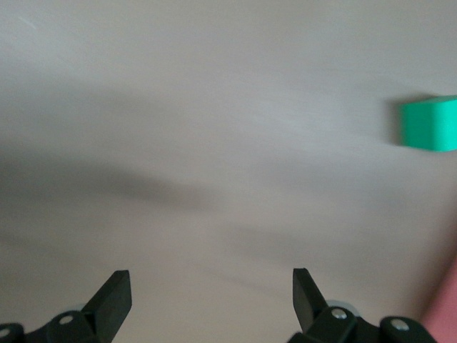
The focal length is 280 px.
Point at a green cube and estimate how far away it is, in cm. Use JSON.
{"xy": [429, 121], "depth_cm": 26.5}
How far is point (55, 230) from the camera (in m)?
0.283
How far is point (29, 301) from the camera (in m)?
0.297
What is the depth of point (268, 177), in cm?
29.8
